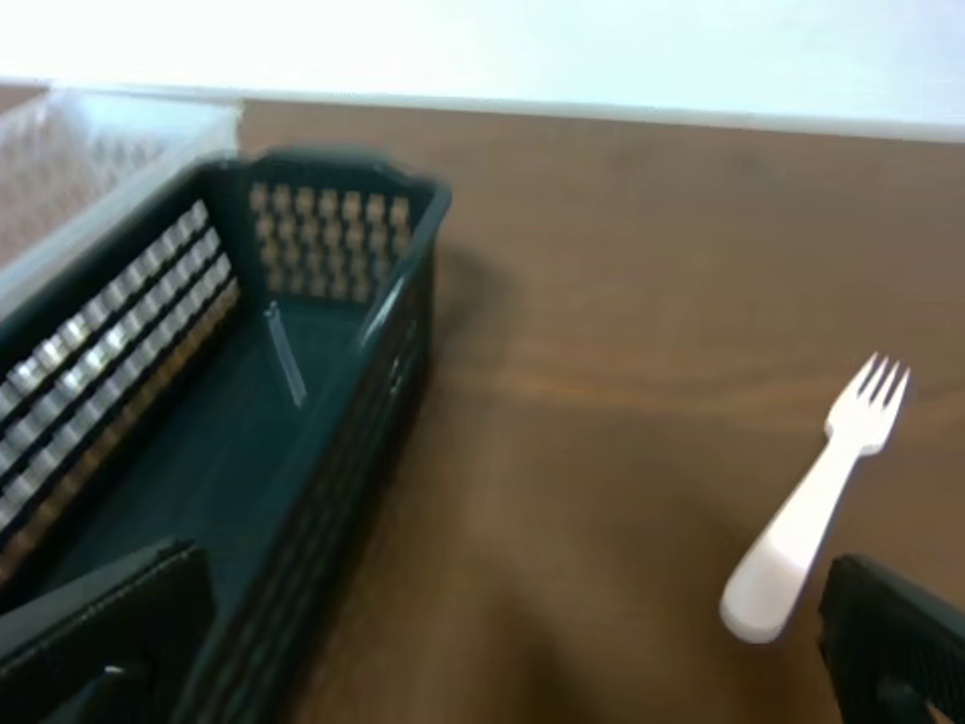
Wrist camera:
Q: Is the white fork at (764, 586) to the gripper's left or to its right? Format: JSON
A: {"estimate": "right"}
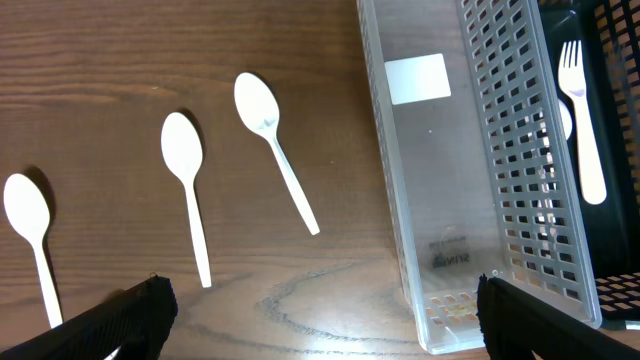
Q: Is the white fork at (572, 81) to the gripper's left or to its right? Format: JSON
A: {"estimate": "right"}
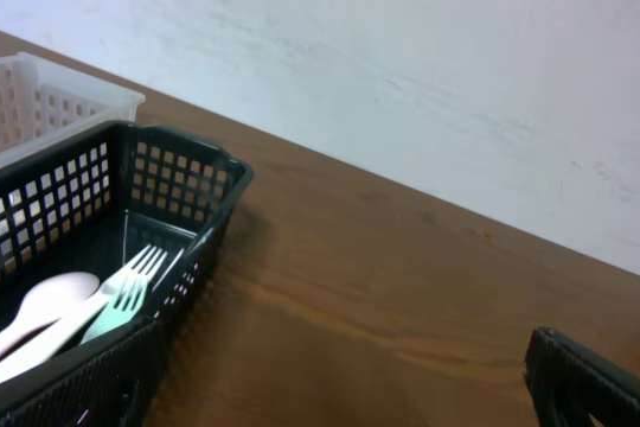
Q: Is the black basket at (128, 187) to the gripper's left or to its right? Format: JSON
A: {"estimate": "left"}
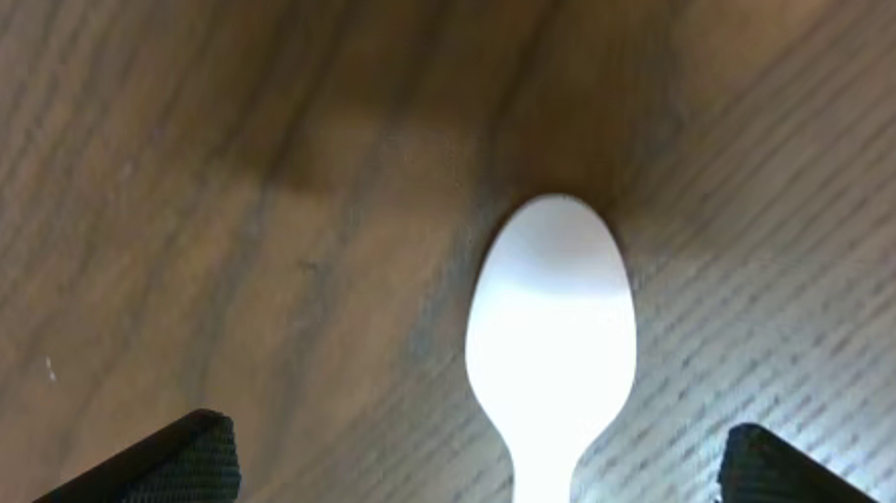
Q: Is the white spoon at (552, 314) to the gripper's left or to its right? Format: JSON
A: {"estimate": "right"}
